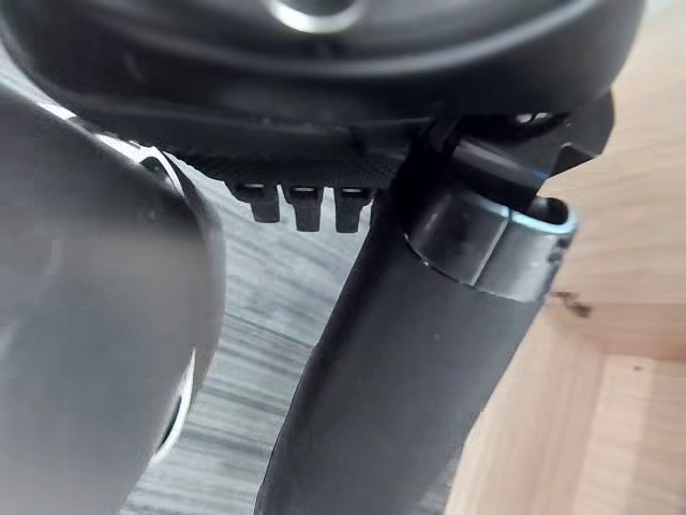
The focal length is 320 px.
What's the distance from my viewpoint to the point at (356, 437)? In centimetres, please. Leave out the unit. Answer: 6.3
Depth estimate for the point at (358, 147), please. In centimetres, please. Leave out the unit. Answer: 6.1
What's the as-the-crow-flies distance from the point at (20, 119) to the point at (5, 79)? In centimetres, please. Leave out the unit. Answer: 60.3
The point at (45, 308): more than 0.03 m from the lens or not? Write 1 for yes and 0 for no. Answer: 1
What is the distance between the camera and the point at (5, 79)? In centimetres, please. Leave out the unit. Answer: 43.0
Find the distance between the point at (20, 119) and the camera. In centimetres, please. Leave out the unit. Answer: 6.6
